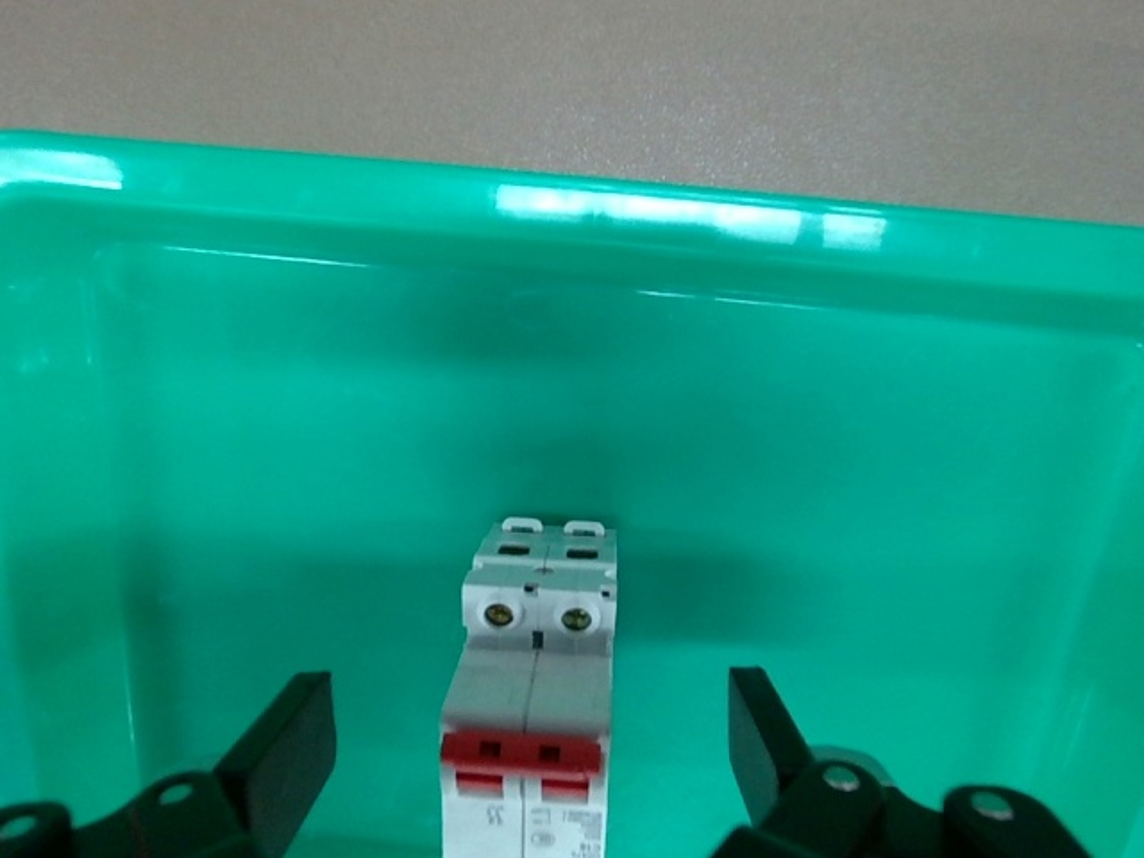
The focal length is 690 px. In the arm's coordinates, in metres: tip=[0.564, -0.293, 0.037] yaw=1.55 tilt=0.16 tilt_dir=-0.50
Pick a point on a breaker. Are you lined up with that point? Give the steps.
Breaker: pixel (526, 715)
Spot straight below the gripper: (530, 683)
Offset right in the image ~ 0.003 m
Offset up in the image ~ 0.009 m (as if seen from straight overhead; perspective puts the point's pixel below the landing spot)
Image right, in the arm's axes = (cos(yaw), sin(yaw)) = (cos(1.55), sin(1.55)) = (0.021, 1.000)
Image up, in the arm's axes = (-sin(yaw), cos(yaw)) = (-1.000, 0.021)
Move = offset right * image right + offset up * image up = 0.003 * (0.021, 1.000) + 0.009 * (-1.000, 0.021) = (-0.009, 0.003) m
New position = tip + move = (0.564, -0.293) + (-0.009, 0.003) = (0.555, -0.290) m
Distance to move = sqrt((-0.009)**2 + 0.003**2) = 0.009 m
Lined up (within 0.02 m)? 0.009 < 0.02, so yes
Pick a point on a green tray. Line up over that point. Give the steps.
Green tray: pixel (851, 424)
Spot straight below the gripper: (530, 683)
Offset right in the image ~ 0.083 m
Offset up in the image ~ 0.053 m
Image right, in the arm's axes = (cos(yaw), sin(yaw)) = (cos(1.55), sin(1.55)) = (0.021, 1.000)
Image up, in the arm's axes = (-sin(yaw), cos(yaw)) = (-1.000, 0.021)
Move = offset right * image right + offset up * image up = 0.083 * (0.021, 1.000) + 0.053 * (-1.000, 0.021) = (-0.051, 0.084) m
New position = tip + move = (0.564, -0.293) + (-0.051, 0.084) = (0.513, -0.209) m
Distance to move = sqrt((-0.051)**2 + 0.084**2) = 0.098 m
Lined up before moving (within 0.02 m)? 0.098 >= 0.02, so no
